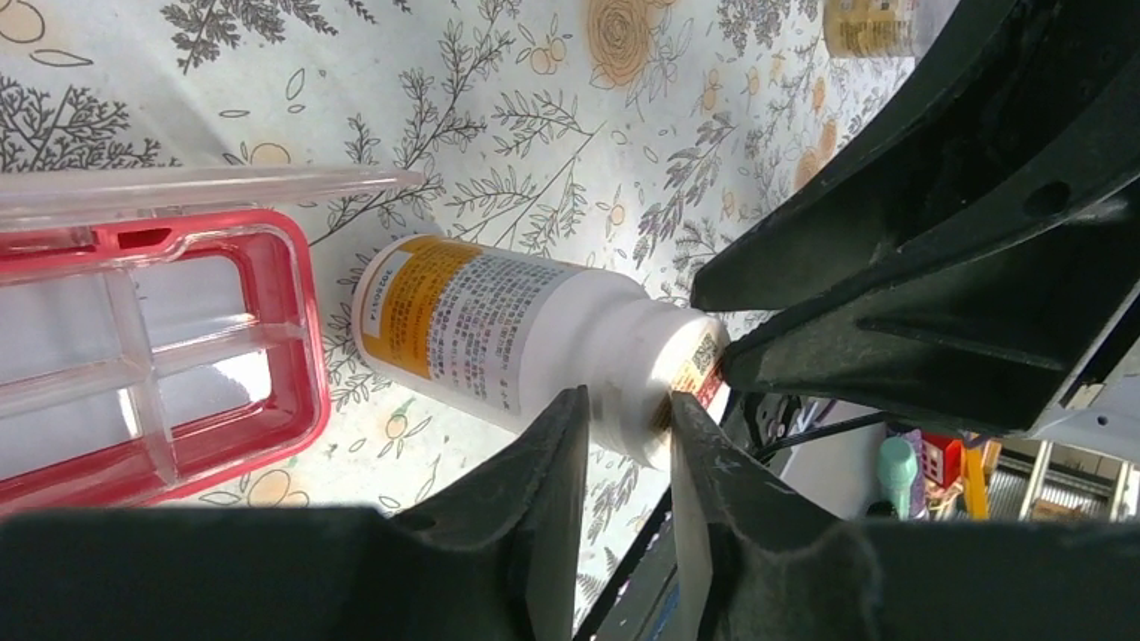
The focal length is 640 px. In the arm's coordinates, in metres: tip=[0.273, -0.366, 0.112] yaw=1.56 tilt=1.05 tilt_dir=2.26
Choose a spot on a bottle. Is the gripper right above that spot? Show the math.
Bottle: at (494, 327)
Going straight down, the gripper lands at: (626, 403)
Gap right in the picture: about -0.007 m
Gap up in the picture: about 0.014 m
Picture right, in the arm's axes = (cos(yaw), sin(yaw)) = (cos(1.56), sin(1.56)) = (0.011, 1.000)
Picture up, in the arm's axes = (-sin(yaw), cos(yaw)) = (-1.000, 0.011)
Move = gap right * picture right + gap up * picture up = -0.007 * (0.011, 1.000) + 0.014 * (-1.000, 0.011) = (-0.014, -0.007) m
Goal = tip + move = (0.273, -0.366) + (-0.014, -0.007) = (0.259, -0.373) m
Length of the move = sqrt((-0.014)^2 + (-0.007)^2) = 0.016 m
Lined up (within 0.02 m)? 0.016 < 0.02, so yes
